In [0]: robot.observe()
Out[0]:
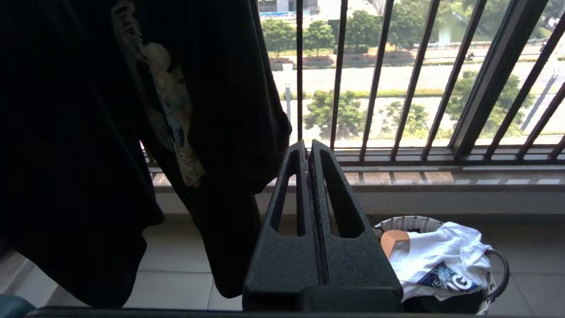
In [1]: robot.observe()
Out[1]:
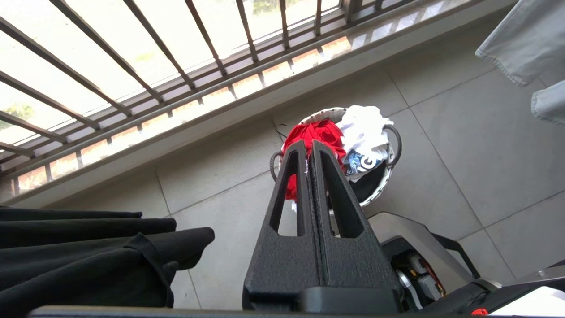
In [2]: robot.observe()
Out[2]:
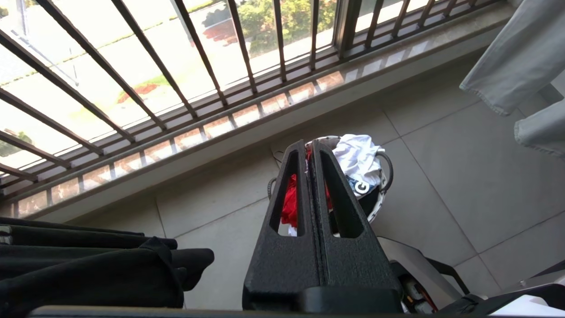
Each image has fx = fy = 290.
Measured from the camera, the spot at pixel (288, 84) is 1.3 meters away.
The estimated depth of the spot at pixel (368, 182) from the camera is 1.0 meters.
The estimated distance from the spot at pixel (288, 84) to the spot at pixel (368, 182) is 0.6 meters.
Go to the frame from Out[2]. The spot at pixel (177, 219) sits 1.4 meters from the camera.
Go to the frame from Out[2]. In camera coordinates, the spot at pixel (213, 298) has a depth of 1.3 meters.
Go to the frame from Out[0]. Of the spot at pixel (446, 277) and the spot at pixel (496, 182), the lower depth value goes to the spot at pixel (446, 277).
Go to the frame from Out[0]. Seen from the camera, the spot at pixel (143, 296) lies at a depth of 1.3 meters.
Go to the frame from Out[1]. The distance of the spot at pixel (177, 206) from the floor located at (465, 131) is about 1.4 meters.
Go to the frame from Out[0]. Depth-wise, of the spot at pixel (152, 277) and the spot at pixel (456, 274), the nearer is the spot at pixel (456, 274).
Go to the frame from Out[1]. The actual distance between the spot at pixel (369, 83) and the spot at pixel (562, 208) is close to 1.0 meters.
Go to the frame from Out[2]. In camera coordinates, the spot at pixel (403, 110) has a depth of 1.5 meters.
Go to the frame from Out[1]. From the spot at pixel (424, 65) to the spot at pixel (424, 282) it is 1.0 meters.
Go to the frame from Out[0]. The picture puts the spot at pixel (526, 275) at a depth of 1.2 meters.
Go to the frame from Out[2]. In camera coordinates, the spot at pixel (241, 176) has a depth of 1.5 meters.
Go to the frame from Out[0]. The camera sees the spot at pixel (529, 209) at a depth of 1.3 meters.
